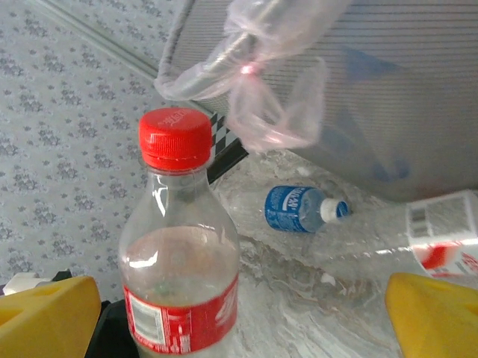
1. Seen from the camera, in which direction would pushing the blue-labelled bottle at (299, 209) sideways never bring it nearer to the red-capped bottle at (178, 253): right or left?
right
2. If the blue-labelled bottle at (299, 209) is dragged toward the red-capped bottle at (178, 253), which side of the blue-labelled bottle at (299, 209) trails, right or left?
right
3. If a grayscale depth render shows close things white and distant things black, which would be whiter, the red-capped bottle at (178, 253) or the blue-labelled bottle at (299, 209)?
the red-capped bottle
